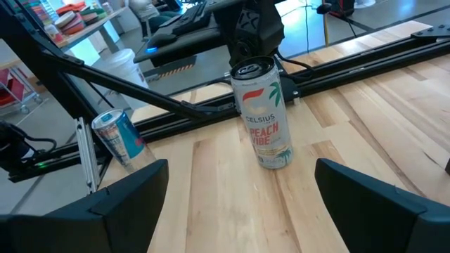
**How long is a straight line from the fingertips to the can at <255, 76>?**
about 6 in

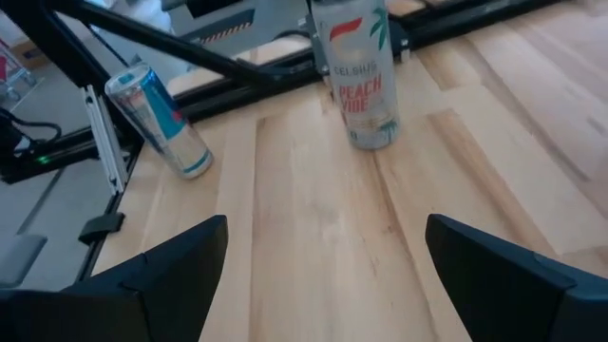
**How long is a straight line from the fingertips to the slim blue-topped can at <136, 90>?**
about 11 in

